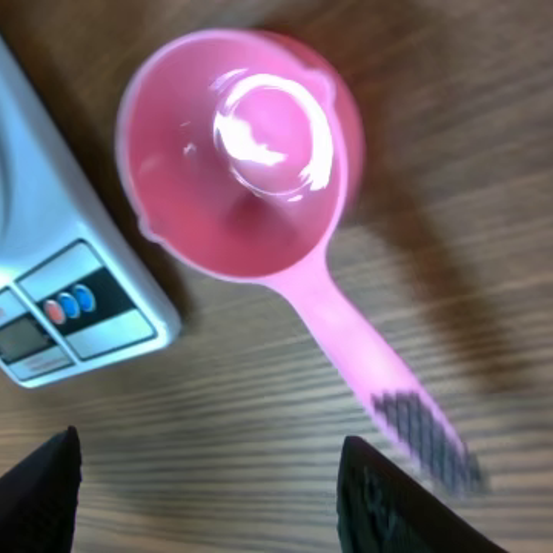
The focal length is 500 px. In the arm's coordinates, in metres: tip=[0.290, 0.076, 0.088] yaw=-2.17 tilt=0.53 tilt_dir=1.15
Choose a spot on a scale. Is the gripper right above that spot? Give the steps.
Scale: at (56, 298)
Where the gripper would land: (329, 294)
Error right in the image ≈ -0.137 m
Error up in the image ≈ -0.053 m
Image right, in the arm's axes = (cos(yaw), sin(yaw)) = (cos(-2.17), sin(-2.17)) = (-0.564, -0.826)
Image up, in the arm's axes = (-sin(yaw), cos(yaw)) = (0.826, -0.564)
Move = error right × image right + error up × image up = -0.137 × (-0.564, -0.826) + (-0.053) × (0.826, -0.564) = (0.033, 0.143) m
Goal = tip + move = (0.290, 0.076) + (0.033, 0.143) = (0.323, 0.219) m
Length of the move = √(0.033² + 0.143²) = 0.147 m
Lined up (within 0.02 m)? 0.147 ≥ 0.02, so no
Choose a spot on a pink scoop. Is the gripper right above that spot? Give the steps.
Pink scoop: at (240, 140)
Where the gripper would land: (329, 294)
Error right in the image ≈ -0.042 m
Error up in the image ≈ 0.035 m
Image right, in the arm's axes = (cos(yaw), sin(yaw)) = (cos(-2.17), sin(-2.17)) = (-0.564, -0.826)
Image up, in the arm's axes = (-sin(yaw), cos(yaw)) = (0.826, -0.564)
Move = error right × image right + error up × image up = -0.042 × (-0.564, -0.826) + 0.035 × (0.826, -0.564) = (0.053, 0.015) m
Goal = tip + move = (0.290, 0.076) + (0.053, 0.015) = (0.343, 0.091) m
Length of the move = √(0.053² + 0.015²) = 0.055 m
Lined up (within 0.02 m)? 0.055 ≥ 0.02, so no
